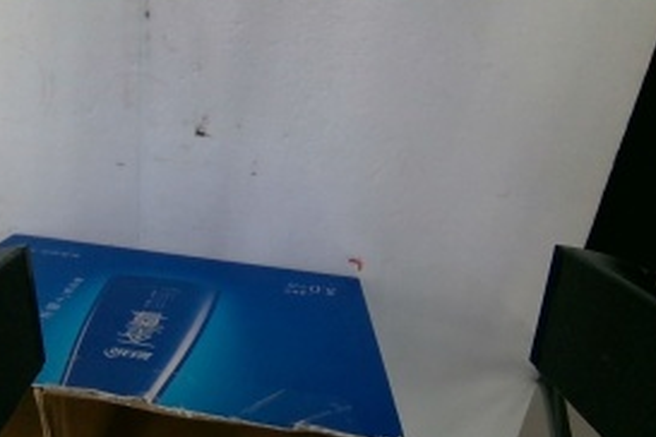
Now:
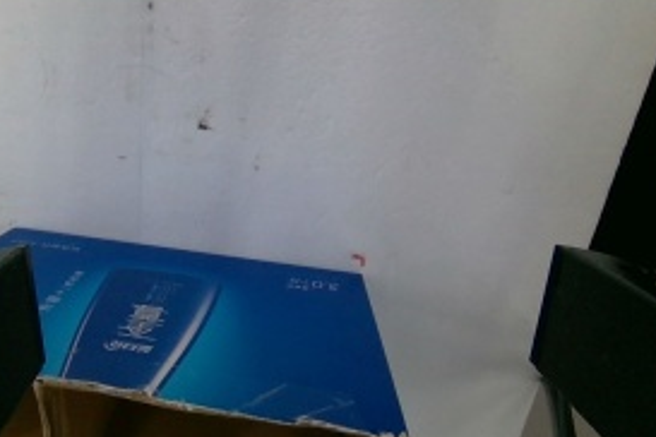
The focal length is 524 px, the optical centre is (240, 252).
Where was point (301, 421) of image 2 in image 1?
[299, 426]
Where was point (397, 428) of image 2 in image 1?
[394, 433]
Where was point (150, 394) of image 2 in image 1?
[149, 401]
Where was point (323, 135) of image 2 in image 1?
[319, 141]
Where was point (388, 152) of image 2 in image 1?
[384, 157]
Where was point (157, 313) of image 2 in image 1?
[156, 320]
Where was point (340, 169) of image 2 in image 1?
[336, 174]
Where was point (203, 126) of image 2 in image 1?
[200, 132]
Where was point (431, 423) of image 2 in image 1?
[429, 425]
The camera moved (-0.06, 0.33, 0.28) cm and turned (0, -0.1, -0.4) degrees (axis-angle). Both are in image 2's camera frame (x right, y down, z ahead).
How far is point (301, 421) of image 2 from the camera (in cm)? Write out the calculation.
In image 1: (299, 426)
Lens distortion: small
Without the rotation = (299, 426) rotated by (0, 0.1, 0.4) degrees = (299, 426)
Parallax in y = 426 - 421 = 5 px, too small to triangulate
Depth by eye: about 20.3 cm
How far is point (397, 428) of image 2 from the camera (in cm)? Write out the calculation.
In image 1: (394, 433)
Lens distortion: small
Without the rotation = (394, 433) rotated by (0, 0.1, 0.4) degrees = (394, 434)
Parallax in y = 434 - 428 = 6 px, too small to triangulate
Depth by eye: about 20.7 cm
